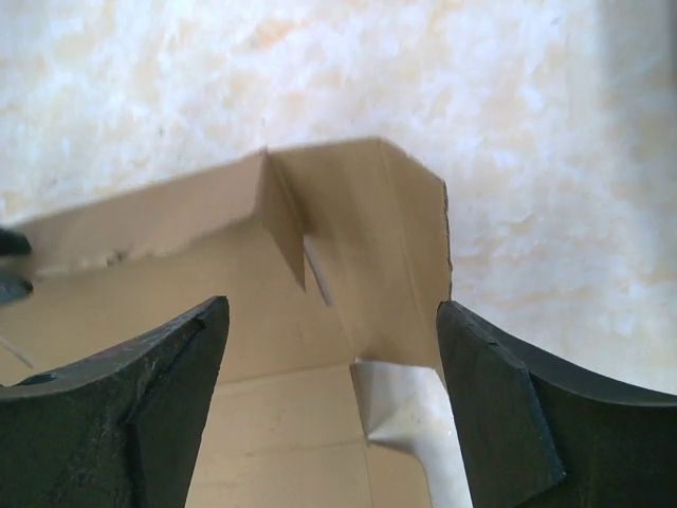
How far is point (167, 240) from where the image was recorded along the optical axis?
19.6 centimetres

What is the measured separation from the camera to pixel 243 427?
1.101 ft

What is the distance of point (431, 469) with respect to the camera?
0.994 ft

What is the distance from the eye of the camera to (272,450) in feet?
1.076

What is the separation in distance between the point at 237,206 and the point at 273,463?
22.9 cm

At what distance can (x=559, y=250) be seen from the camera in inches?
12.22

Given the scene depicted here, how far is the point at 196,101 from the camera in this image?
400mm

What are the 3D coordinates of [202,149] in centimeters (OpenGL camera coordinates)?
(-12.8, 10.1, -39.0)

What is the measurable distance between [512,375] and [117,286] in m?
0.258

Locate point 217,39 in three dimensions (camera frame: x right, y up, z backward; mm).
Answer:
(-120, 216, -408)

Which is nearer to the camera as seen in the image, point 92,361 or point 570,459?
point 570,459

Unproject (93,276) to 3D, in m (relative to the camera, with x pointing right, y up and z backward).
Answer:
(-0.157, -0.013, -0.264)

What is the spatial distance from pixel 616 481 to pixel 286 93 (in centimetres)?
38.0

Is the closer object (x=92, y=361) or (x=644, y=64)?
(x=92, y=361)

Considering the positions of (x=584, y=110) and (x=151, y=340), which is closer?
(x=151, y=340)

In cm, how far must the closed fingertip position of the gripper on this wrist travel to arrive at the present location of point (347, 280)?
11.6

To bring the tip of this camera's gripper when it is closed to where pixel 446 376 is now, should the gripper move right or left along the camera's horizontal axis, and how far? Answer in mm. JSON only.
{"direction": "right", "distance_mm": 40}

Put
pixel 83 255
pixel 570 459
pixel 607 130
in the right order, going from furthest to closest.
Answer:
pixel 607 130
pixel 83 255
pixel 570 459

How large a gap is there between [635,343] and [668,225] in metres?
0.089

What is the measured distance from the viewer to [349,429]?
0.318m

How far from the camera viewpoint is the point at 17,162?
0.434 meters

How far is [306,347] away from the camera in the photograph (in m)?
0.315

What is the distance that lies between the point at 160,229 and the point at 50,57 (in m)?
0.393

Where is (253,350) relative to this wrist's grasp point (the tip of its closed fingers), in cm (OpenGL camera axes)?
(-6.2, -5.2, -16.9)

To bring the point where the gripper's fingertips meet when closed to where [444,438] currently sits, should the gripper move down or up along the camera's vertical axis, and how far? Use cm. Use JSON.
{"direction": "down", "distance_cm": 11.4}

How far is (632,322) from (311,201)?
0.246m

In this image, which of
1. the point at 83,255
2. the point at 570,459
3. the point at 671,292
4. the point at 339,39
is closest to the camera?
the point at 570,459
